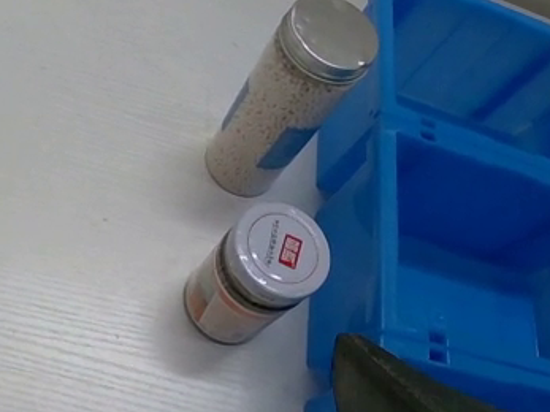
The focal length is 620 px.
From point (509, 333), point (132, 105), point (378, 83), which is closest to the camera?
point (378, 83)

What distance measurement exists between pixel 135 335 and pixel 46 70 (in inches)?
8.51

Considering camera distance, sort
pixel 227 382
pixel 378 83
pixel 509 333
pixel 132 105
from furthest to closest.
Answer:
pixel 509 333
pixel 132 105
pixel 378 83
pixel 227 382

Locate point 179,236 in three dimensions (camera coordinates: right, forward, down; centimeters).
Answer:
(-6.9, 44.7, 2.2)

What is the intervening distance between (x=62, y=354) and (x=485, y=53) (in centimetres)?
42.6

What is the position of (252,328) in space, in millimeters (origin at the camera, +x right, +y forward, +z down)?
(-14, 394, 78)

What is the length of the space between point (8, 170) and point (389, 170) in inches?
9.98

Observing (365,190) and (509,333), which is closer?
(365,190)

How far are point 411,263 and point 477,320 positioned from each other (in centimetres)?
7.1

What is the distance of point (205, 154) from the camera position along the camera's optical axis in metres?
0.491

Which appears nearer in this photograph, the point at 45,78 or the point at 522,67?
the point at 45,78

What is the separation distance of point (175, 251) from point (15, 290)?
116 mm

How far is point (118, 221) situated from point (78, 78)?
12.4 centimetres

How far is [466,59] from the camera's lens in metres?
0.574

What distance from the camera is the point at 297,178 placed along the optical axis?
1.707 ft

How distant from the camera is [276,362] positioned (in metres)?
0.432

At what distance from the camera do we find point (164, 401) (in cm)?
38.4

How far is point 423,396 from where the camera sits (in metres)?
0.101

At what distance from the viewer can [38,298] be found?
381 millimetres

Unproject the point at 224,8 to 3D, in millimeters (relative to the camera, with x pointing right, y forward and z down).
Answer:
(-47, 575, -175)

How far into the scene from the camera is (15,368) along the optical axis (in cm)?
35.4

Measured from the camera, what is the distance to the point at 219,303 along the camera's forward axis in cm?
37.8

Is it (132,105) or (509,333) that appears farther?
(509,333)
